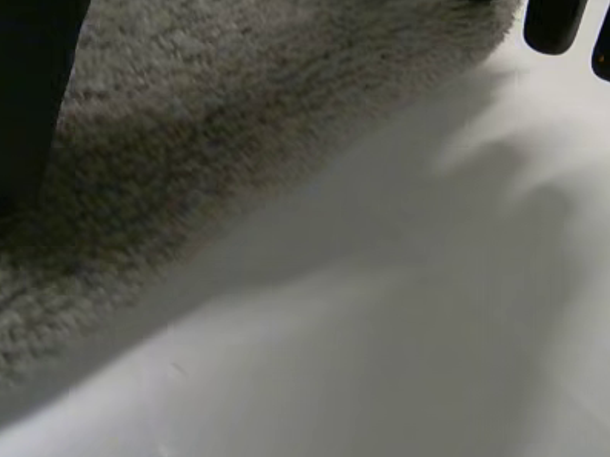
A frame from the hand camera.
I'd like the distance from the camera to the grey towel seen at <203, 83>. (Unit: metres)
0.145 m.
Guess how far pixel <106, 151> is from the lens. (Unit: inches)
5.8 in.
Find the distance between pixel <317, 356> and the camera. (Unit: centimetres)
12.6 cm.
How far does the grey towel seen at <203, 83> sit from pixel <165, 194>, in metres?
0.028 m.
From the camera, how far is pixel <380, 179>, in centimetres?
17.2 cm.
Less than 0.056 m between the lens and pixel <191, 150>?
No.
